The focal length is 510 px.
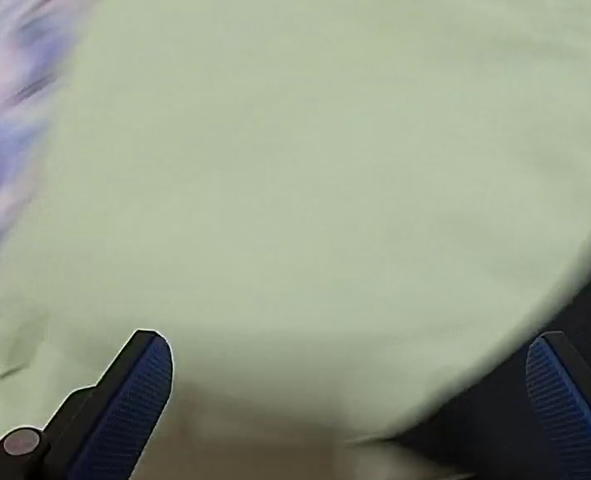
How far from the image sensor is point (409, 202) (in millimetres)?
188

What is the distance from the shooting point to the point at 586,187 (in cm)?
18.8

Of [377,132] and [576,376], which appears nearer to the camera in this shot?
[576,376]

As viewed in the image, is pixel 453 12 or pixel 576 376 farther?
pixel 453 12

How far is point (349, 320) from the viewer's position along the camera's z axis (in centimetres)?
17.9

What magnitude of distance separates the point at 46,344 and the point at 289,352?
0.092 m

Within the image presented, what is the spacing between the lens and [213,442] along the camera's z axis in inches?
6.69

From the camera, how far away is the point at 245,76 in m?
0.202

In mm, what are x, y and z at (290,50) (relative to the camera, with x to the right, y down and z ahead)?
(-3, -78, 205)

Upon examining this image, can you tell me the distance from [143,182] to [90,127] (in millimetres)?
37

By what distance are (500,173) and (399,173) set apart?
41mm

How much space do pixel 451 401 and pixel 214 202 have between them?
0.367ft

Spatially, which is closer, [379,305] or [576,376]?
[576,376]

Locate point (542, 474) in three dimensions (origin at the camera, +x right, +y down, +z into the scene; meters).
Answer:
(0.087, 0.088, 0.159)

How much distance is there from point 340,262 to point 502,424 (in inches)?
3.30

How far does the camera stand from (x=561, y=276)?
0.595 ft

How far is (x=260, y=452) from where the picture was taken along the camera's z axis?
0.168 meters

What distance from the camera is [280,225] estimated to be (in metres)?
0.187

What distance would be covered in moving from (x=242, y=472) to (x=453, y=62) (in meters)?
0.181

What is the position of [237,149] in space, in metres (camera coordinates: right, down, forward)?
(-0.022, -0.034, 0.194)

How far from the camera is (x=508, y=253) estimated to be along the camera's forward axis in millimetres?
184
